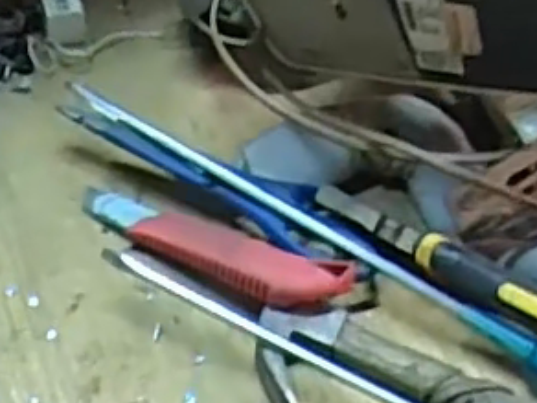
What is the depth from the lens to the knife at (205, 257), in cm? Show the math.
Edge pixels: (85, 206), (352, 288)
Real size across the line of sight ≈ 14.8 cm
Size in pixels = √((352 − 85)² + (288 − 206)²) = 279 px
Focal length ≈ 1040 px
Distance from the camera = focal length × real size ÷ size in pixels = 1040 × 14.8 ÷ 279 = 55.2 cm
